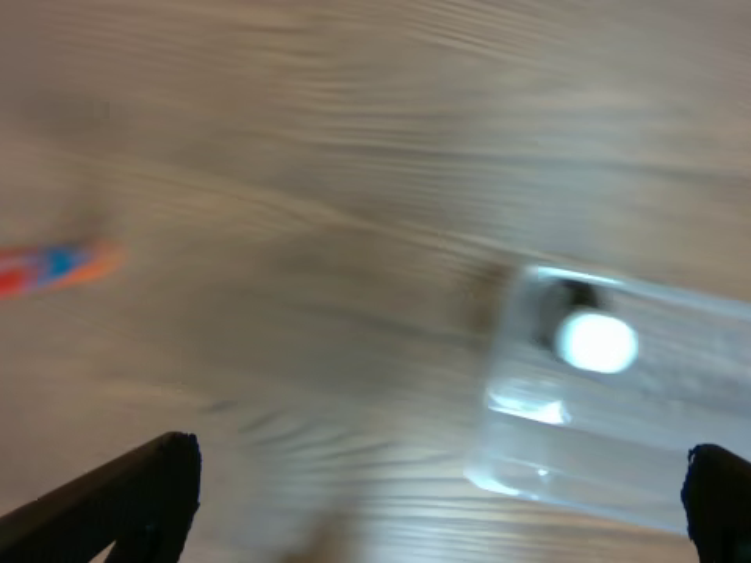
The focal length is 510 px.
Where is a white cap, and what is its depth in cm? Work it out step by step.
Position in the image: (596, 338)
Edges: (559, 328), (633, 358)
Span in pixels = √((633 − 559)² + (358 − 328)²) = 80 px
Actual span ≈ 3.9 cm
Distance from the camera = focal length × actual span ÷ span in pixels = 510 × 3.9 ÷ 80 = 24.9 cm
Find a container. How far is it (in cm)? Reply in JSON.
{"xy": [645, 369], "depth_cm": 37.2}
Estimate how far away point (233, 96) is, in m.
0.349
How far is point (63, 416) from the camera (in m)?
0.384
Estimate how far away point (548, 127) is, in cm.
35.0
